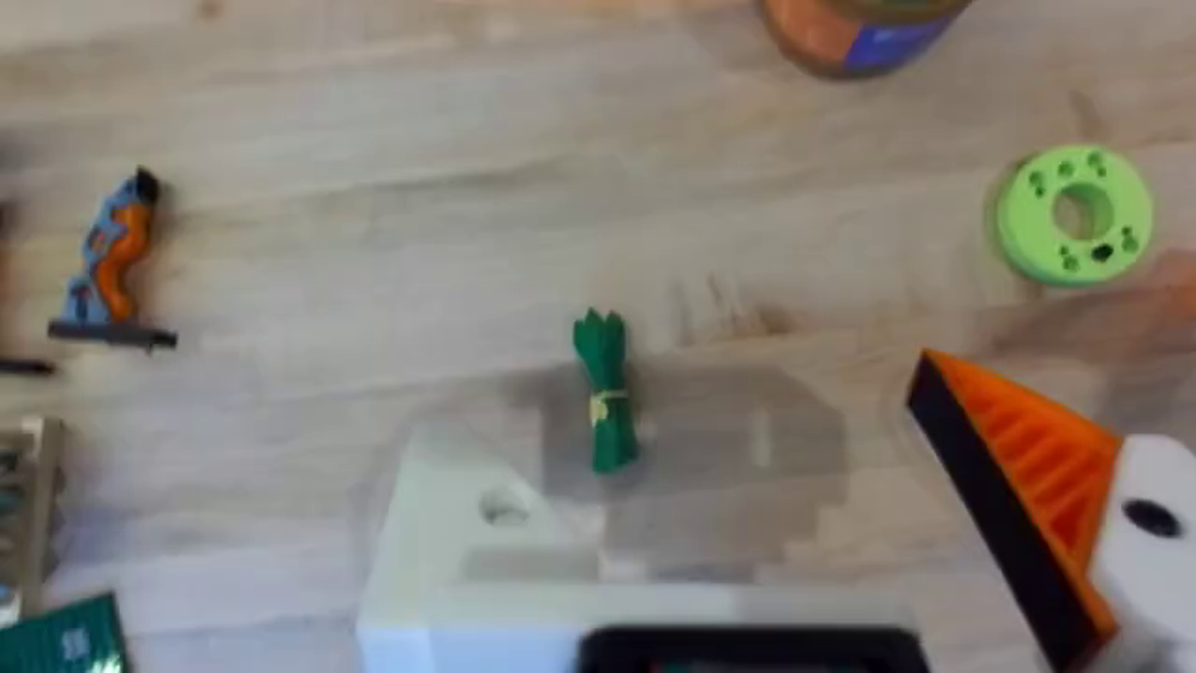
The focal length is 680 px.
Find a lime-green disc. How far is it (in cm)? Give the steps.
Pixel: (1081, 174)
Opposite edges: (1073, 146), (1073, 285)
Span in pixels = 285 - 146 = 139 px
Actual span ~ 8.9 cm
Distance = focal length * actual span / span in pixels = 680 * 8.9 / 139 = 43.5 cm
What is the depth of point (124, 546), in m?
0.450
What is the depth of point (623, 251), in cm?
45.9
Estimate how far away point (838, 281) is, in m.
0.450
